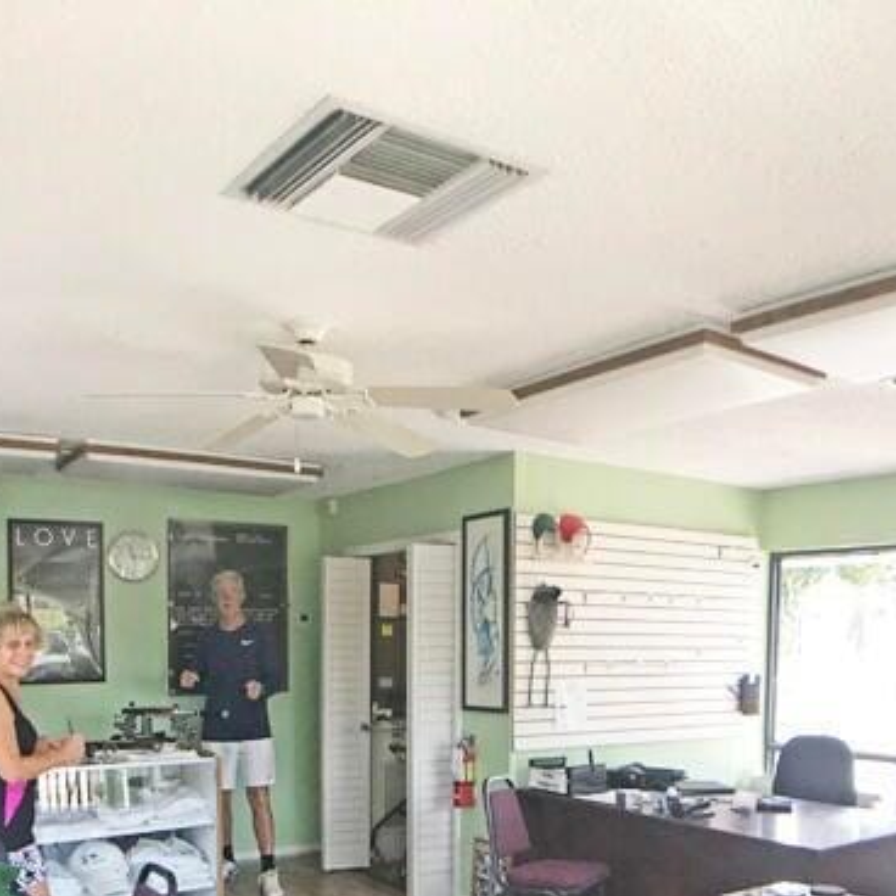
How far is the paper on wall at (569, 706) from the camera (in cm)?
568.9
